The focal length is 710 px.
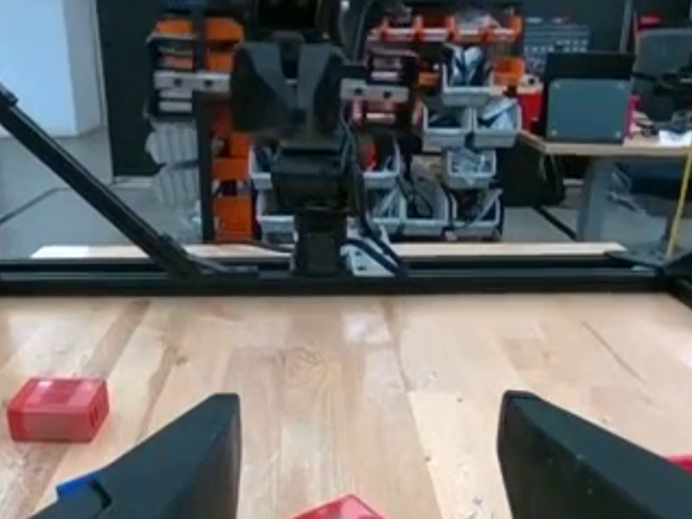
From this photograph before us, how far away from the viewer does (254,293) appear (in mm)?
739

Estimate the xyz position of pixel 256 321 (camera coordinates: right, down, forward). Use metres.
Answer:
(-0.088, 0.060, 0.676)

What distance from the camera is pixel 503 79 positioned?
2300 mm

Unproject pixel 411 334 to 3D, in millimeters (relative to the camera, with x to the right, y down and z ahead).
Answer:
(58, 69, 648)

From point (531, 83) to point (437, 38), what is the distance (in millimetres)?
363

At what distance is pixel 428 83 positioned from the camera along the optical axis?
2288 mm

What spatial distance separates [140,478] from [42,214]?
397.9 centimetres

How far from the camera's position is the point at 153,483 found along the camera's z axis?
2.79 inches

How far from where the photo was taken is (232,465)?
92 mm

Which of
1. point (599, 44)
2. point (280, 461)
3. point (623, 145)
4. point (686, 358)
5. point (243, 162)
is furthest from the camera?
point (599, 44)

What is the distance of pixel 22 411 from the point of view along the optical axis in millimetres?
457

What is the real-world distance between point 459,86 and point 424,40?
178 millimetres

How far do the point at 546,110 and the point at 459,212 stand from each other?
419mm

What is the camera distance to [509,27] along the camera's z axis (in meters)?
2.247

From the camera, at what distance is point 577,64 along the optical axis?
7.234 feet

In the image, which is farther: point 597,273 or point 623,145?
point 623,145

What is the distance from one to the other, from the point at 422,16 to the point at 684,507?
91.66 inches

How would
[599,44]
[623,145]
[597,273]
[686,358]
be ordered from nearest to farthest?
[686,358]
[597,273]
[623,145]
[599,44]

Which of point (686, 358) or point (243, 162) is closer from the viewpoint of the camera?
point (686, 358)

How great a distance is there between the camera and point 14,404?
459 mm

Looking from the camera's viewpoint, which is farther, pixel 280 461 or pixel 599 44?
pixel 599 44

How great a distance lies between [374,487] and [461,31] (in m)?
2.009

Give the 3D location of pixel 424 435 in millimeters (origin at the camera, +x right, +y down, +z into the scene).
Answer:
(53, 121, 484)
